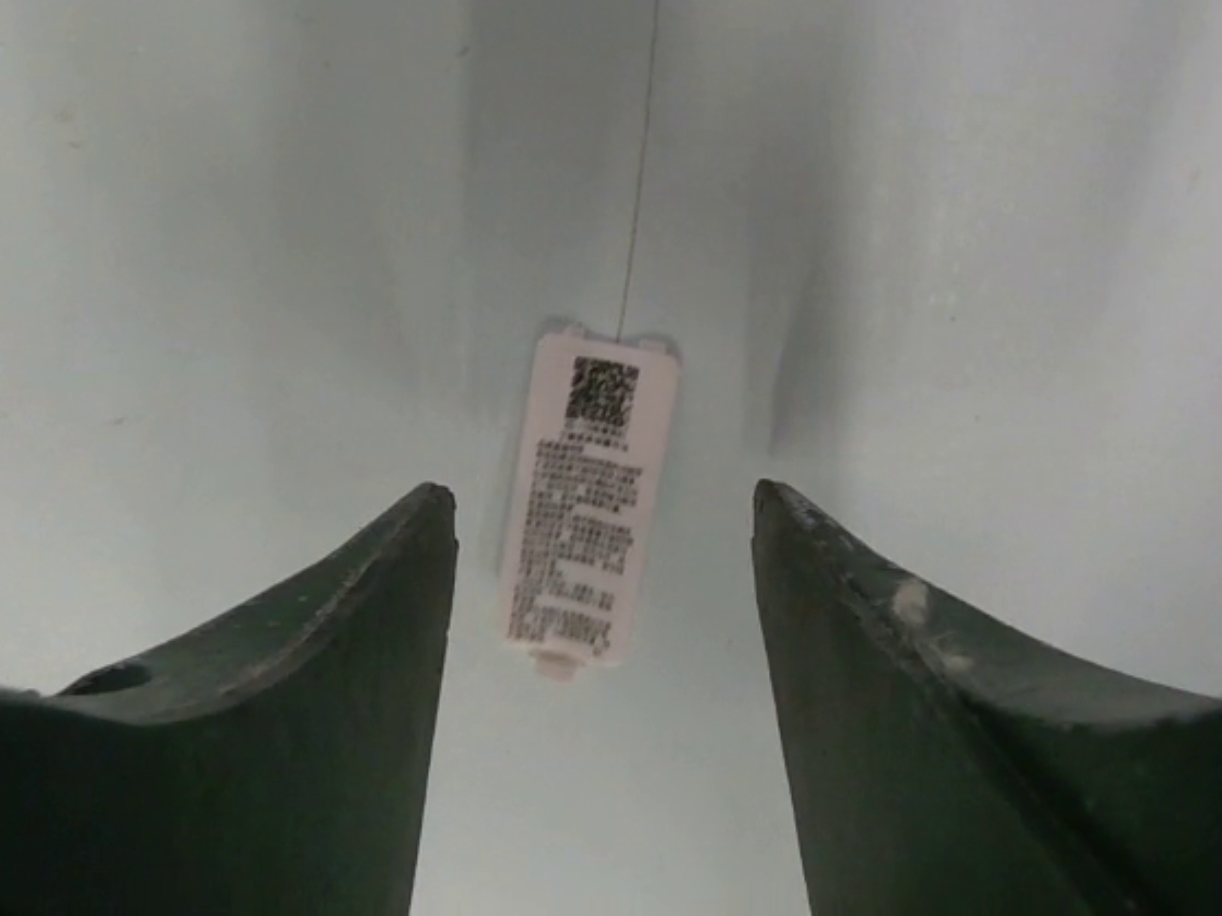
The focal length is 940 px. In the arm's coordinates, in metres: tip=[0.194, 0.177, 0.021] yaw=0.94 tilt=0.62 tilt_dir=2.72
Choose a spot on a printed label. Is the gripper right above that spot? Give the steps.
Printed label: at (593, 490)
Spot straight below the gripper: (613, 478)
Error right in the image ≈ -0.004 m
Error up in the image ≈ -0.003 m
Image right, in the arm's axes = (cos(yaw), sin(yaw)) = (cos(0.94), sin(0.94)) = (0.590, 0.808)
Image up, in the arm's axes = (-sin(yaw), cos(yaw)) = (-0.808, 0.590)
Move = error right * image right + error up * image up = -0.004 * (0.590, 0.808) + (-0.003) * (-0.808, 0.590) = (0.000, -0.005) m
New position = tip + move = (0.194, 0.177) + (0.000, -0.005) = (0.194, 0.172) m
Length of the move = sqrt(0.000^2 + (-0.005)^2) = 0.005 m
Lined up (within 0.02 m)? 0.005 < 0.02, so yes
